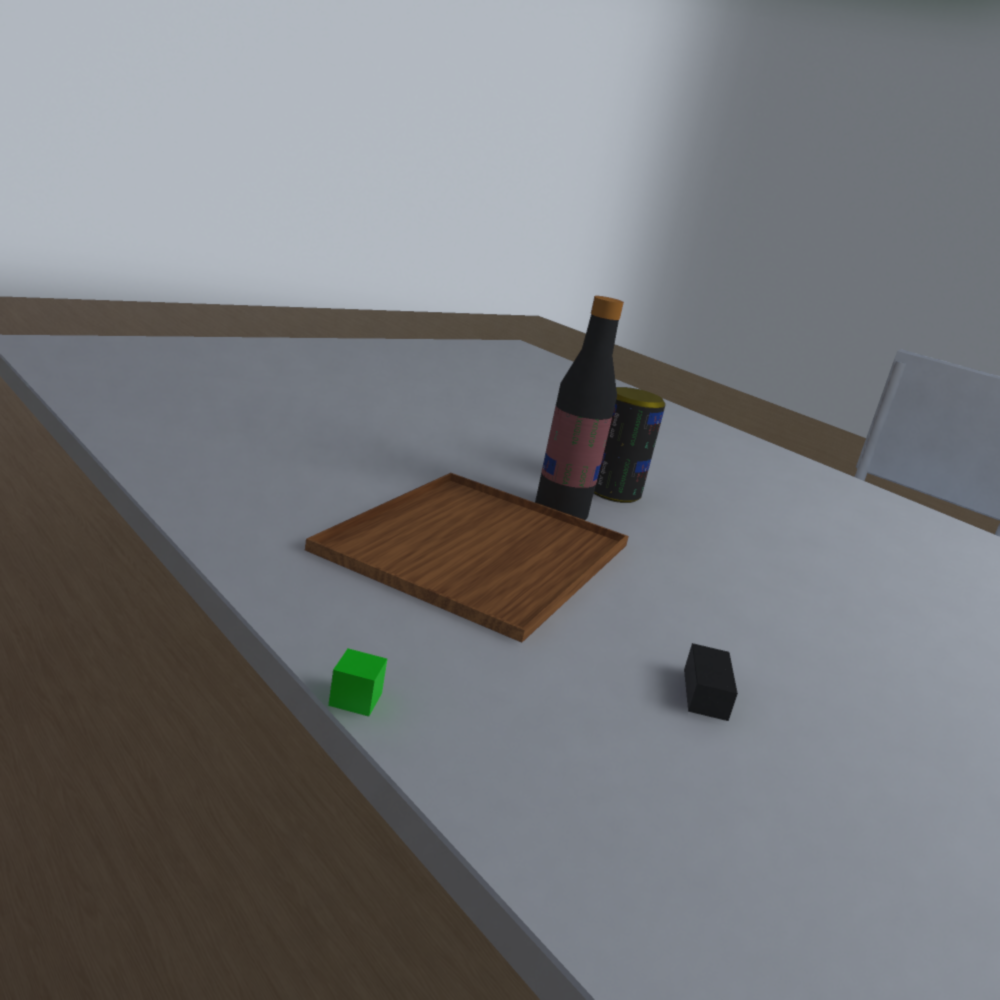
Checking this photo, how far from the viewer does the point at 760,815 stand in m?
0.536

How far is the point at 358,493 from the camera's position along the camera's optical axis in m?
0.889

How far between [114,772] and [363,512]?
104.2 cm

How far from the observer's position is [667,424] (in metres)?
1.375

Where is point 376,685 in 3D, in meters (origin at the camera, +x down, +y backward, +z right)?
(0.118, -0.555, -0.079)

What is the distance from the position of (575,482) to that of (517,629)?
268 millimetres

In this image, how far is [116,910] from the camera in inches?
51.17

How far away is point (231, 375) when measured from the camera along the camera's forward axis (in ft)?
3.904

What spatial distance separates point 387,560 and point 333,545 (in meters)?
0.051

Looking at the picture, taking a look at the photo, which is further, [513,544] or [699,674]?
[513,544]

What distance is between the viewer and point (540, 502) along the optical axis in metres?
0.929

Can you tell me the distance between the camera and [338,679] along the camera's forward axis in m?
0.550

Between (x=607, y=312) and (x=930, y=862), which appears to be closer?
(x=930, y=862)

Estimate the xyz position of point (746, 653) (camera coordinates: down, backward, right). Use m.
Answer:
(0.128, -0.725, 0.205)

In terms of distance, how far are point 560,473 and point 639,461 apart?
12.6cm

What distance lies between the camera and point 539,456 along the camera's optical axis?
1.108 meters

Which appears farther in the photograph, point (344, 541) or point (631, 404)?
point (631, 404)

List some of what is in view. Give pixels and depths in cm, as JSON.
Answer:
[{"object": "tray", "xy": [473, 552], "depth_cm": 80.2}, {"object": "block", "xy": [710, 682], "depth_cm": 62.2}]
